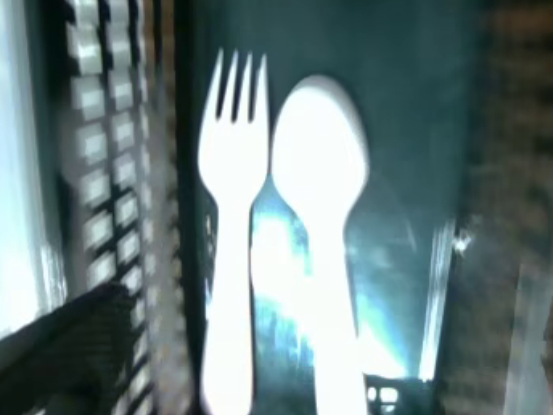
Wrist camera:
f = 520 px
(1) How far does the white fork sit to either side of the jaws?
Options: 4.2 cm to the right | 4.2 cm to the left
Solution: 4.2 cm to the left
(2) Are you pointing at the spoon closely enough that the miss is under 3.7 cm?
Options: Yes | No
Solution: Yes
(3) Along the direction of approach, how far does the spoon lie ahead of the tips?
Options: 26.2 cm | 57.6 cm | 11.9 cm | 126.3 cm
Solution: 11.9 cm
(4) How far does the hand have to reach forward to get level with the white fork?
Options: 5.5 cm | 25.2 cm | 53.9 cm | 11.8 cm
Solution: 11.8 cm
